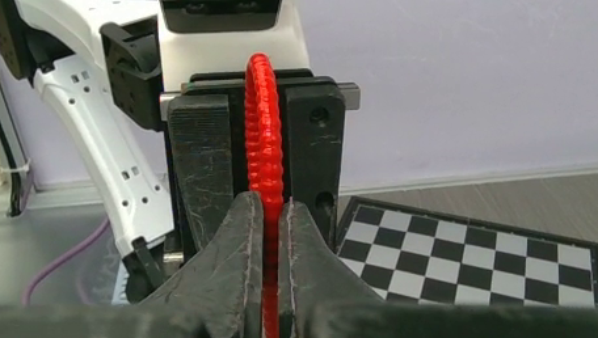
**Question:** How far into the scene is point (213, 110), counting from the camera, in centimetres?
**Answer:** 20.1 centimetres.

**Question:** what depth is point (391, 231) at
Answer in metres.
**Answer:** 0.724 metres.

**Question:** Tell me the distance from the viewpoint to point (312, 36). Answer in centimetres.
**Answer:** 77.4 centimetres.

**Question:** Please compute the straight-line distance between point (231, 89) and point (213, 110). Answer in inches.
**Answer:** 0.5 inches.

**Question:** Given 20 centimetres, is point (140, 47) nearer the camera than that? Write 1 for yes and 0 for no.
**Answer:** 0

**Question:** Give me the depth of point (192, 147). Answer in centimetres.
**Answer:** 20.3 centimetres.

